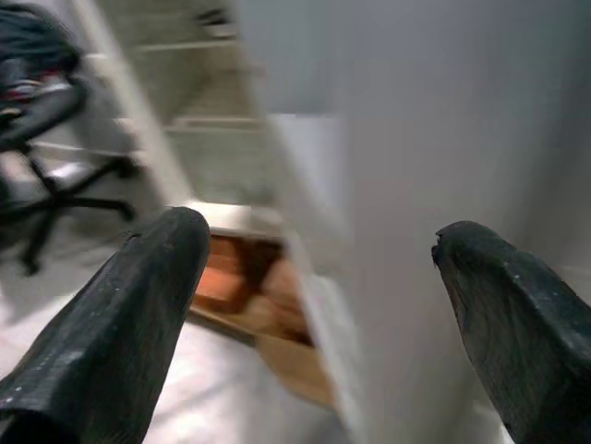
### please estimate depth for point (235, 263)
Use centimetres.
Close to 96.2 centimetres.

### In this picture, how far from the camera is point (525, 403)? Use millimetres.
That's 67 millimetres.

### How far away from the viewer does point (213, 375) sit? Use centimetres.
Point (213, 375) sits about 86.6 centimetres away.

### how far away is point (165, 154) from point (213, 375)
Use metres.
The distance is about 0.523 metres.

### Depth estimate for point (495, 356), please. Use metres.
It's 0.075 metres away.

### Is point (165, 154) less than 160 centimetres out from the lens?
yes

